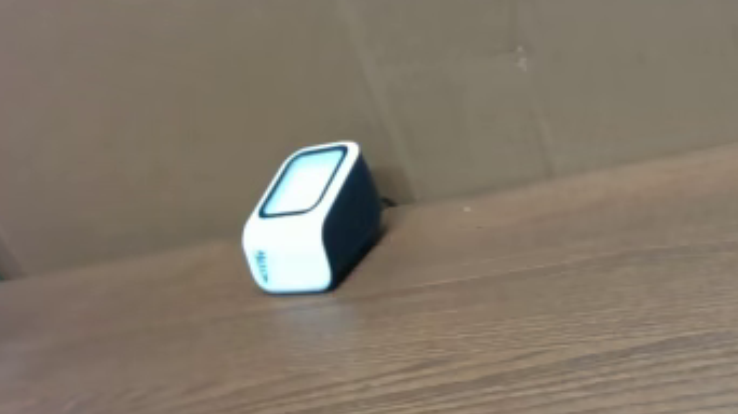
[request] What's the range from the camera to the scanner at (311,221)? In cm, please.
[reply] 58.9
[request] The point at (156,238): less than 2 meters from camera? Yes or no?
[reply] Yes.
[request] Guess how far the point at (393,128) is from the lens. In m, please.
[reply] 0.688
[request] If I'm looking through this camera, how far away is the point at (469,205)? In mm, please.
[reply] 654
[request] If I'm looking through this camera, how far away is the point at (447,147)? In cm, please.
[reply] 67.3
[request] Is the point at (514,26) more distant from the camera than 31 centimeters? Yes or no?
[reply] Yes.
